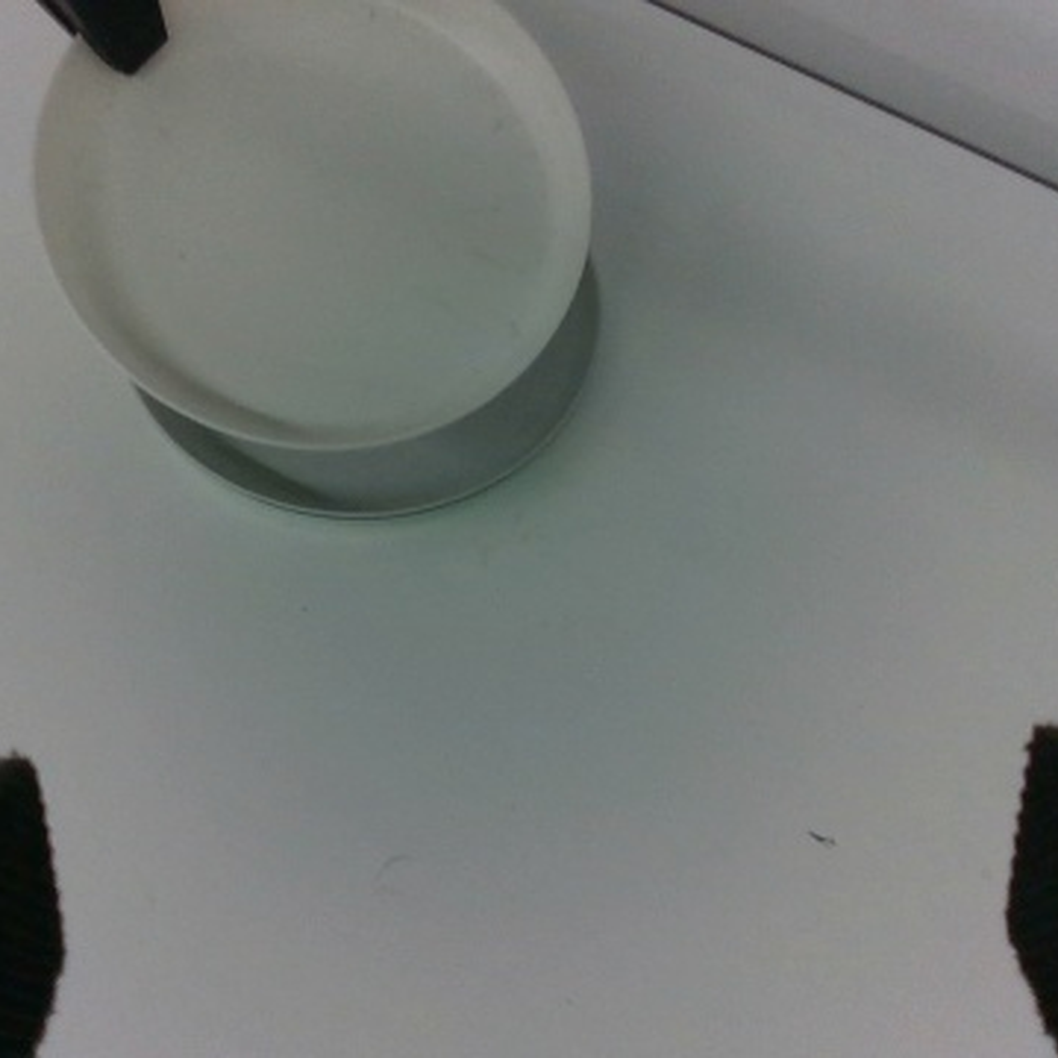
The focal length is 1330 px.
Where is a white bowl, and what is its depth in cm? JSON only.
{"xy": [310, 221], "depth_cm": 45.9}
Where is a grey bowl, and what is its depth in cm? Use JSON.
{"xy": [430, 474], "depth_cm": 49.7}
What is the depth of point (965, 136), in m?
0.65
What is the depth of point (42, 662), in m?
0.46
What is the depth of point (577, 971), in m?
0.43
